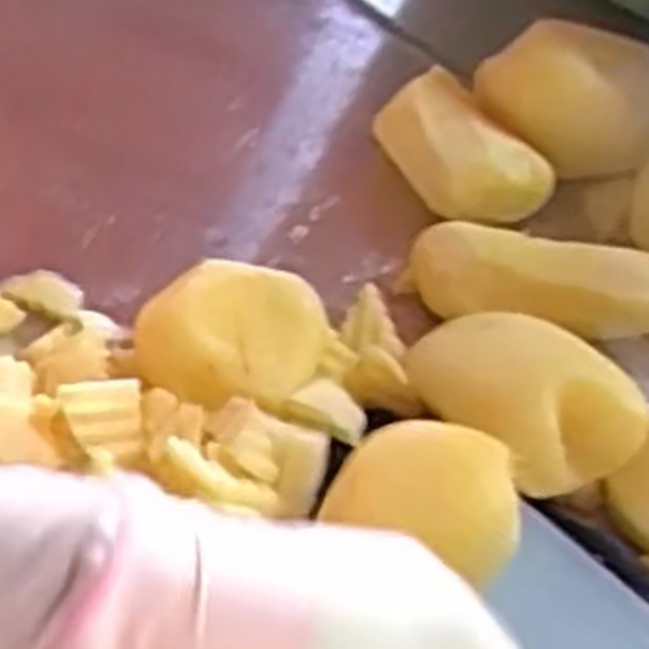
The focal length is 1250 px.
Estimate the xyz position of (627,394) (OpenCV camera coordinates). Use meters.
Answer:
(0.097, 0.023, 0.409)

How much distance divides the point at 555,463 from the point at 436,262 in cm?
9.4

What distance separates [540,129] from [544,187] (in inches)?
1.03

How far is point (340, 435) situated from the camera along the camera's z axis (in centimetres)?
42.6

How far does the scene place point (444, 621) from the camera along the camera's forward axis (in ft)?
0.949

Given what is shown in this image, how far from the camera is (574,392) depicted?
407 millimetres

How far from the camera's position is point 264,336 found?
433 millimetres

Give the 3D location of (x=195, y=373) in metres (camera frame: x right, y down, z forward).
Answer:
(-0.045, 0.017, 0.429)

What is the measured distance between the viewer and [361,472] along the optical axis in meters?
0.393

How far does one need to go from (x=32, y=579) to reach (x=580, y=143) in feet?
1.040

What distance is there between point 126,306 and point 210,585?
0.226 meters

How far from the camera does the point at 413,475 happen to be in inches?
15.30

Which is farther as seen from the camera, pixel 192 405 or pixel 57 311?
pixel 57 311

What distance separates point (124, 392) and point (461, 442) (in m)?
0.114

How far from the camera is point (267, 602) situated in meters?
0.275

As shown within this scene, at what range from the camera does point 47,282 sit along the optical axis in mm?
479

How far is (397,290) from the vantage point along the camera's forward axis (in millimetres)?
492

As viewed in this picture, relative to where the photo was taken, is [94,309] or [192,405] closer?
[192,405]

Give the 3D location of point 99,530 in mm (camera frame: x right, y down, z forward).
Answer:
(-50, 46, 273)
